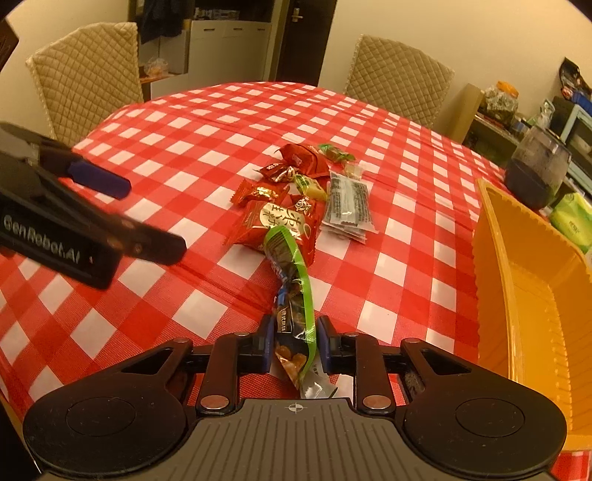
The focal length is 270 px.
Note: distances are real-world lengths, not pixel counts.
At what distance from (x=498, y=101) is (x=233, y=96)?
1075 mm

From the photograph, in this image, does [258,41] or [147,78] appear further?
[258,41]

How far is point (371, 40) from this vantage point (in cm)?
86.4

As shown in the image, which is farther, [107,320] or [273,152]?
[273,152]

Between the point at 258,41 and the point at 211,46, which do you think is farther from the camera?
the point at 258,41

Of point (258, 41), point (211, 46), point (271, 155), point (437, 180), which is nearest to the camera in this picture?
point (271, 155)

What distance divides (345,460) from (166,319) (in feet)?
0.491

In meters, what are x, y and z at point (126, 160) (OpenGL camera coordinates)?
(-0.199, 0.112, -0.271)

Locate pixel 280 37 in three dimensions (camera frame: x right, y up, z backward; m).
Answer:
(-0.155, 2.452, -2.405)

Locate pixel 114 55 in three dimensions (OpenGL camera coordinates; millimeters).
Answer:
(-610, 679, -599)

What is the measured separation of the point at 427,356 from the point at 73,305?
0.695 feet

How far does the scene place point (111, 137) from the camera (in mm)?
308

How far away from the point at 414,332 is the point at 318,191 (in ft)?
0.504

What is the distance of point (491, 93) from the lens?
2.668 feet

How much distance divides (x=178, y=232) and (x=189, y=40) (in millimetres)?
2301

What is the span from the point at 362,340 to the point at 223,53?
9.094 ft

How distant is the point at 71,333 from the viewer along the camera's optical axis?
134 mm

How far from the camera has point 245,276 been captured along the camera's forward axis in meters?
0.192

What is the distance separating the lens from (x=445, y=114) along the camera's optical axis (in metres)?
1.086

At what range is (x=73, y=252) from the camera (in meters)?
0.079

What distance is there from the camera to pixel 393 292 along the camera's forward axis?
0.204 meters

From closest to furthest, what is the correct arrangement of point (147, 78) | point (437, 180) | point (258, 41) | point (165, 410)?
point (165, 410)
point (437, 180)
point (147, 78)
point (258, 41)

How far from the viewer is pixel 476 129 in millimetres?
1007
